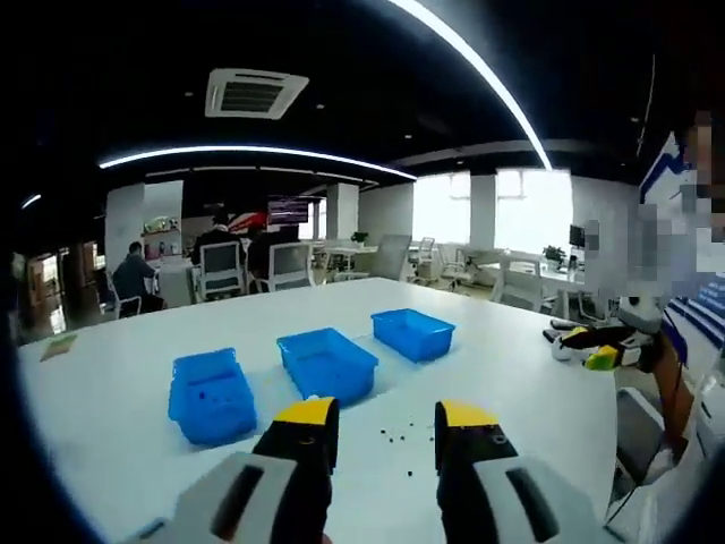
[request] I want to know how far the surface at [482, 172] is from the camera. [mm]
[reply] 4199
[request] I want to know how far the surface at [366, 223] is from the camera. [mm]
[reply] 5773
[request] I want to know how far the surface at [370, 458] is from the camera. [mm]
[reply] 232
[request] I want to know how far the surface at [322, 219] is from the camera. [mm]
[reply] 5496
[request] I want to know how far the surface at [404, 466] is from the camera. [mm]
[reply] 220
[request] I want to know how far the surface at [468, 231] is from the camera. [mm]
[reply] 4669
